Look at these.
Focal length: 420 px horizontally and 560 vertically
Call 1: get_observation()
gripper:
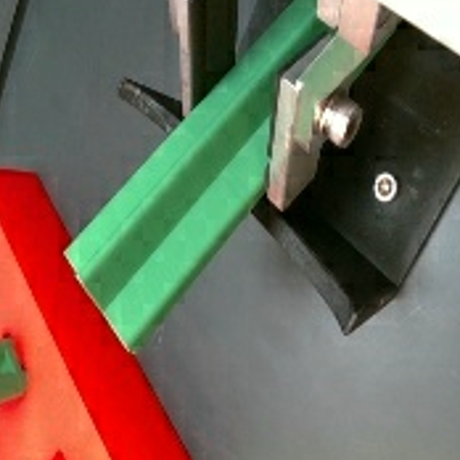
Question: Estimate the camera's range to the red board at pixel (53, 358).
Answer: 0.238 meters

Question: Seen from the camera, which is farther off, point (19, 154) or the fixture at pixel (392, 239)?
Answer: point (19, 154)

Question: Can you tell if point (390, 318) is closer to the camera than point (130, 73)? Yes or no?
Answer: yes

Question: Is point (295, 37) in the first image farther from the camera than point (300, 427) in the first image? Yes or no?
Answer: no

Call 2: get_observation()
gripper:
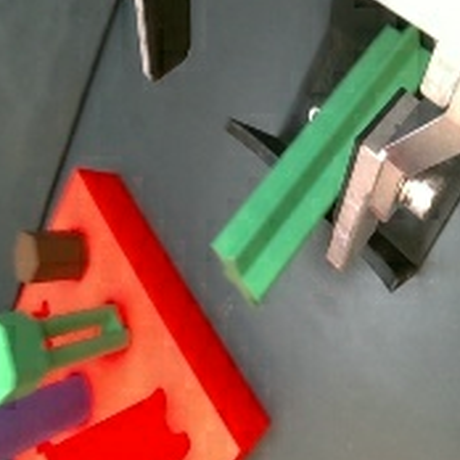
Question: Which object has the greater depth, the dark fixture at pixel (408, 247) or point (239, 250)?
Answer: the dark fixture at pixel (408, 247)

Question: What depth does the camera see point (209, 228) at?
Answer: 0.351 meters

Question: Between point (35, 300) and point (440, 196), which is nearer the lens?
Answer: point (440, 196)

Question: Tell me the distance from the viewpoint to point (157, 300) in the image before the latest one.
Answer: 0.136 meters

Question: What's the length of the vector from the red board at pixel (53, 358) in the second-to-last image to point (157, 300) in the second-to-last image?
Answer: 0.134 meters

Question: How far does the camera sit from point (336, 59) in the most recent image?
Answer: 0.288 meters

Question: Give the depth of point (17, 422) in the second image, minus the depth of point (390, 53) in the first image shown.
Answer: 0.115 meters

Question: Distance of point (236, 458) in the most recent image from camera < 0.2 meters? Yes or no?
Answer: no

